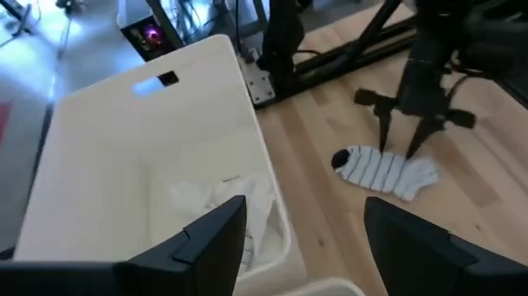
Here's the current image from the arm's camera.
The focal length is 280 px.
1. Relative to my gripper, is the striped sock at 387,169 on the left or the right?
Right
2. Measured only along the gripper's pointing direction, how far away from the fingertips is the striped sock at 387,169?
Approximately 355 mm
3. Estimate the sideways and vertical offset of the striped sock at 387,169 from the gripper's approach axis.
174 mm to the right, then 129 mm down
